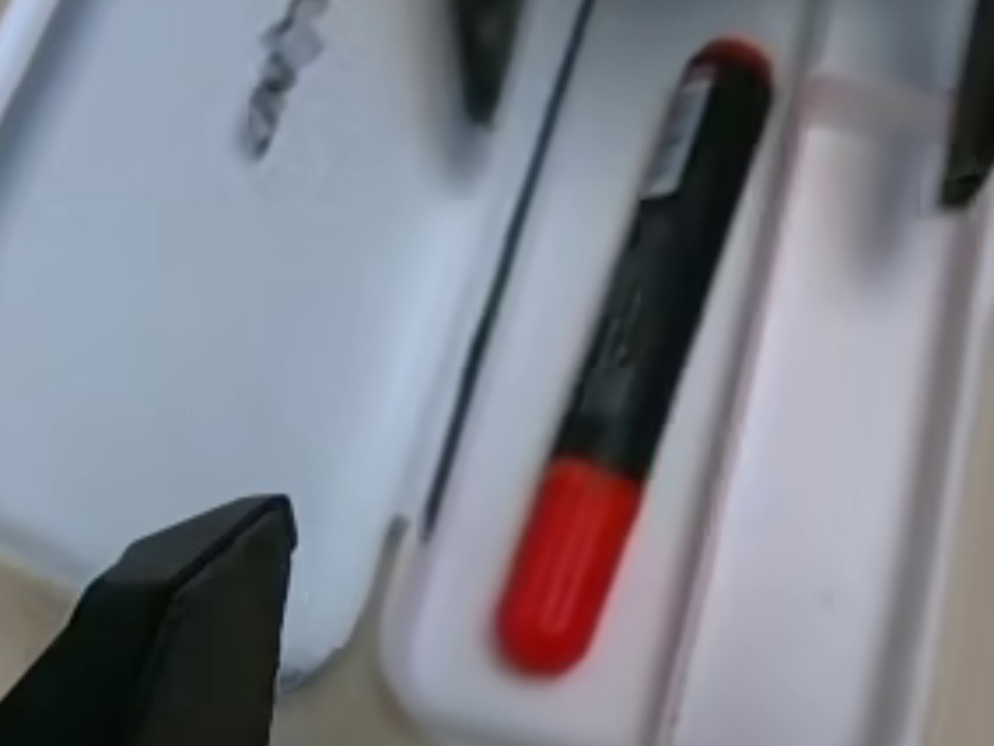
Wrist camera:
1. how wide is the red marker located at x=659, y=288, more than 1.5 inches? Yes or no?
No
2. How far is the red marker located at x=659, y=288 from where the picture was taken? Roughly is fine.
9 inches
